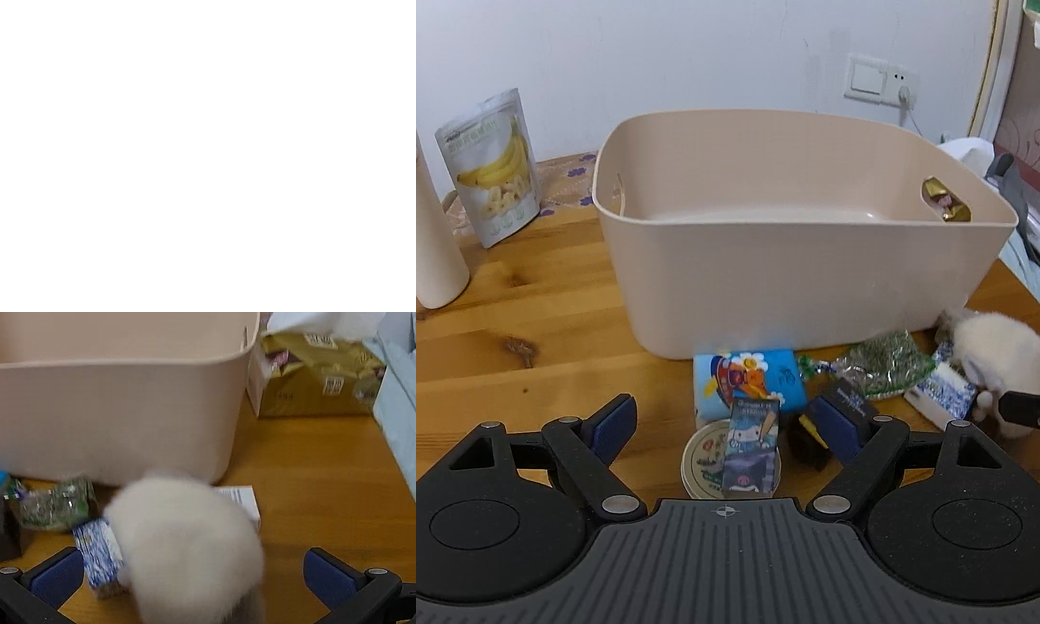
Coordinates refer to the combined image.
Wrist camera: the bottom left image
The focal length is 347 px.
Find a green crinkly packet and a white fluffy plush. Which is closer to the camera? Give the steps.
Green crinkly packet: pixel (59, 506), depth ~ 21.5 cm
White fluffy plush: pixel (188, 548), depth ~ 16.8 cm
Compare the depths: 16.8 < 21.5
Answer: white fluffy plush
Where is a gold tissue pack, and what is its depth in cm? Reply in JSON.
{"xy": [317, 377], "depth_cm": 29.7}
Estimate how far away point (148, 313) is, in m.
0.339
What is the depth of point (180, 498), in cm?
18.3
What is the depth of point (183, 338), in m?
0.355
